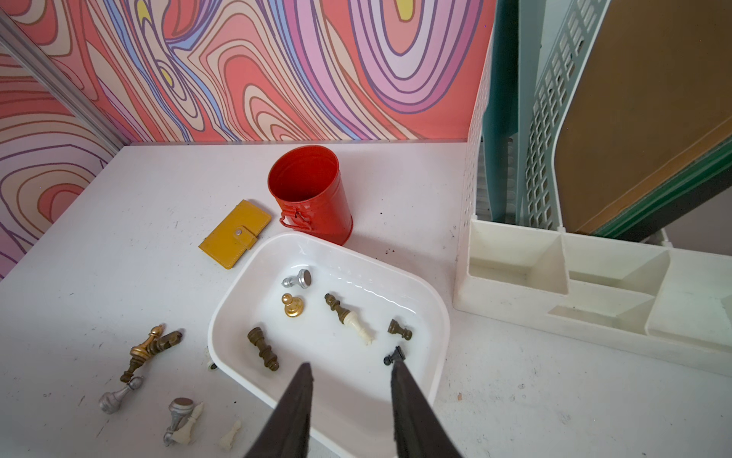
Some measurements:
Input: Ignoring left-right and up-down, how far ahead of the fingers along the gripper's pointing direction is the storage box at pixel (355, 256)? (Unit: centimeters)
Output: 20.1
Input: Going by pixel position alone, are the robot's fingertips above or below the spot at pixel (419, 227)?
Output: below
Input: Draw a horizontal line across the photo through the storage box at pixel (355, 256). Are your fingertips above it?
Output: no
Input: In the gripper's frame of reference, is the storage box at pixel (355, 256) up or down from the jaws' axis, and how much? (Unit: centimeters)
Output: down: 7.9
